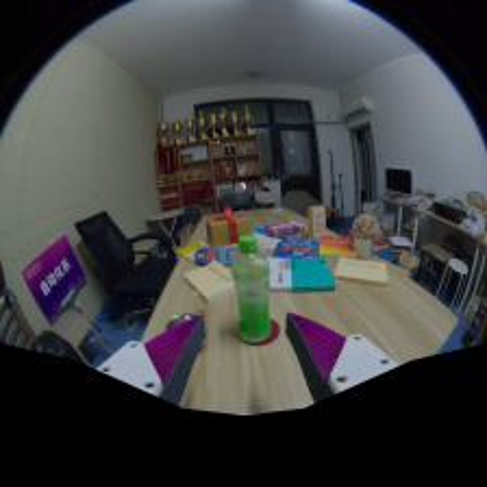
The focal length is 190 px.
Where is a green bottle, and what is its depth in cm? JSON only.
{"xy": [253, 290], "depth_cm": 29.0}
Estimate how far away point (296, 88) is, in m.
2.702
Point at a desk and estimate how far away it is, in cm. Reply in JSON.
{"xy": [381, 316], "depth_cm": 32.8}
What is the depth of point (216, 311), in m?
0.451
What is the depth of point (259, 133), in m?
3.008
